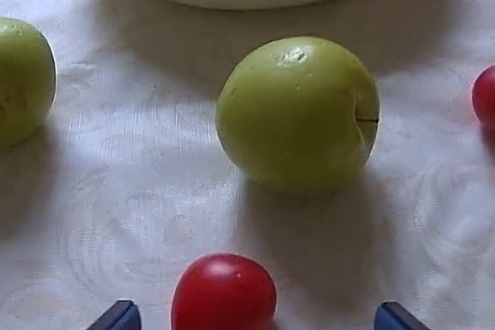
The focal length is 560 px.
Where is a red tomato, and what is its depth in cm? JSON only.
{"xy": [223, 302], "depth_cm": 14.9}
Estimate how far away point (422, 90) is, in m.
0.220
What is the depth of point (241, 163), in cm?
17.9
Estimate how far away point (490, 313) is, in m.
0.163
